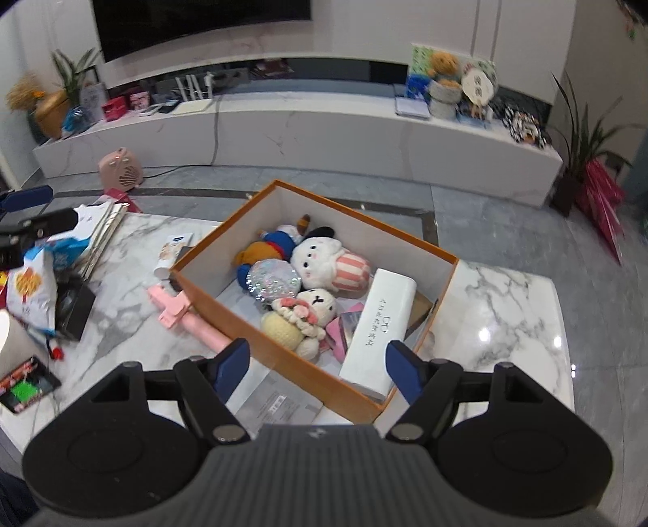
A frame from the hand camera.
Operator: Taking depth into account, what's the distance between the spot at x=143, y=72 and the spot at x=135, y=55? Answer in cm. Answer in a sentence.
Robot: The straight-line distance between the spot at x=143, y=72 and the spot at x=135, y=55 is 12.7 centimeters.
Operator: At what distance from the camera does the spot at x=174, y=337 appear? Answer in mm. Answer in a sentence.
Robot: The z-distance from the camera to the spot at x=174, y=337 is 411 millimeters.
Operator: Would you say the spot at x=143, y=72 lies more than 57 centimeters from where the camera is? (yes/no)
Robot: Yes
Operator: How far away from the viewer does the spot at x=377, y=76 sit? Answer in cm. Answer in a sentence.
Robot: From the lens, the spot at x=377, y=76 is about 120.6 centimeters away.
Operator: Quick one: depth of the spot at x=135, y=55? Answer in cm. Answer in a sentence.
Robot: The spot at x=135, y=55 is at a depth of 113.4 centimeters.
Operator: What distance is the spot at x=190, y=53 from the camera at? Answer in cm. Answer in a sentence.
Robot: From where the picture was taken, the spot at x=190, y=53 is about 115.1 centimeters away.
